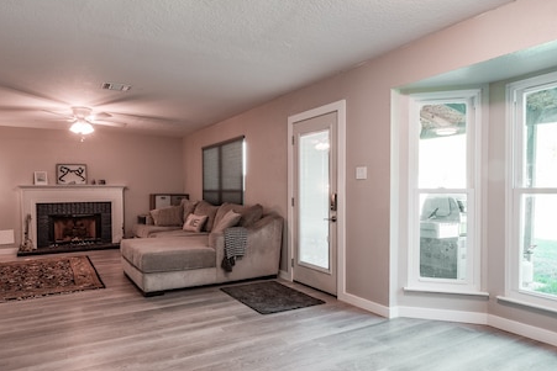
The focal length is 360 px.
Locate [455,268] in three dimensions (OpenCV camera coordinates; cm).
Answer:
(155, 73, 334)

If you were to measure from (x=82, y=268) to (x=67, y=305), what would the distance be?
1703 mm

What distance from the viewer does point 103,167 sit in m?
7.03

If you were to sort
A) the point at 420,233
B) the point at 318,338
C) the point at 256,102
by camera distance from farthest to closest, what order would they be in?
the point at 256,102
the point at 420,233
the point at 318,338

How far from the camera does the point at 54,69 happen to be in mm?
3353

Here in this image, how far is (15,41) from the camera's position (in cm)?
268

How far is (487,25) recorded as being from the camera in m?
2.58

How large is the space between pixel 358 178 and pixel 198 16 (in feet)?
6.86

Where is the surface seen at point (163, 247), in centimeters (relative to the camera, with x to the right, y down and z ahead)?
(-133, 71, 406)

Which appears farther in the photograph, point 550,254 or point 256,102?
point 256,102

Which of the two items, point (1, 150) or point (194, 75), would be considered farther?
point (1, 150)

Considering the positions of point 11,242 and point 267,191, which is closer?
point 267,191

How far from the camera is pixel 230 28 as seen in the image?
268cm

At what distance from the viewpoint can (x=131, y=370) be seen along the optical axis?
2.26 metres

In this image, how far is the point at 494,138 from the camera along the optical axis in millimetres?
3147

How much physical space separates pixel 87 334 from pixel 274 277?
2.44 meters

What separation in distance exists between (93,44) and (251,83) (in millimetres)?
1736

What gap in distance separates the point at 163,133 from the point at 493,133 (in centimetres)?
605

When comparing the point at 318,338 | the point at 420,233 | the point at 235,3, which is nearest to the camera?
the point at 235,3

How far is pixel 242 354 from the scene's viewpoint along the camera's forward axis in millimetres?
2538

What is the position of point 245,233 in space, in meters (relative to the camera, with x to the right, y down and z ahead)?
(-0.42, 0.59, 4.40)

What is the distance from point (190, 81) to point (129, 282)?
2564 mm

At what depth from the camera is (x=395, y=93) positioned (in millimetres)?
3304
